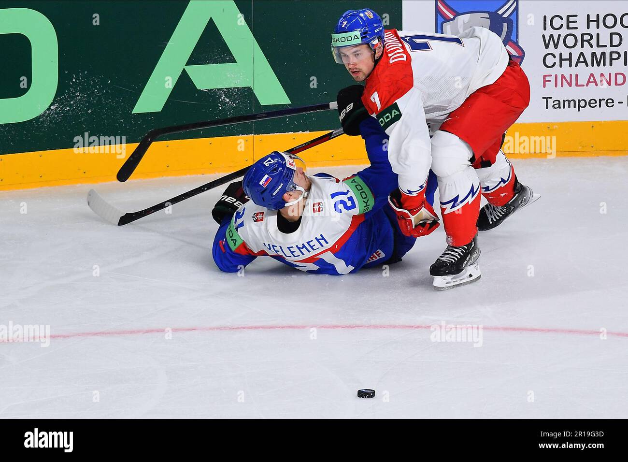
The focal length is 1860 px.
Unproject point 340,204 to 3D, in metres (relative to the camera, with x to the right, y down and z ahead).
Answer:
(0.11, -0.11, 7.62)

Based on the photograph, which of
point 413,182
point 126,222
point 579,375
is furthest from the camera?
point 126,222

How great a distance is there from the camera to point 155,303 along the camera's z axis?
7.56 metres

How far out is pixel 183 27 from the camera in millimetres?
11961

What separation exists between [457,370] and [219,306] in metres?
1.68

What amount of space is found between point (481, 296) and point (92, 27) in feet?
15.8

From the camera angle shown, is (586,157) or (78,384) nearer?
(78,384)

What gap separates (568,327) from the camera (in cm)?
678

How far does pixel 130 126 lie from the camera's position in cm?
1202

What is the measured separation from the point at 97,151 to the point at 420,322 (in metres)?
5.31

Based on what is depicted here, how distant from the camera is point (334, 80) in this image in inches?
499

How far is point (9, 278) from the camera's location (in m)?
8.29

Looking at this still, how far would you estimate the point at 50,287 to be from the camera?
8031 mm

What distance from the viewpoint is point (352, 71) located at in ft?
24.3

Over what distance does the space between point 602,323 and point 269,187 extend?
4.64 ft

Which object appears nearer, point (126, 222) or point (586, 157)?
point (126, 222)

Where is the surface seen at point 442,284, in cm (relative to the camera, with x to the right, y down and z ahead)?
(53, 22, 768)

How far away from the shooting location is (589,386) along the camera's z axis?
18.7ft

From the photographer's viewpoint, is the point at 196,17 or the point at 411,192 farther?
the point at 196,17

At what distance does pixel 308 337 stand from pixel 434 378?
35.5 inches

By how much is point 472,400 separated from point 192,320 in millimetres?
1863

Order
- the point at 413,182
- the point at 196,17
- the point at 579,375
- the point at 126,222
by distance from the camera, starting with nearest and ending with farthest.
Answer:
1. the point at 579,375
2. the point at 413,182
3. the point at 126,222
4. the point at 196,17

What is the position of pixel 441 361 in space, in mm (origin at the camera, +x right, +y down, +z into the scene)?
(425, 433, 6180)
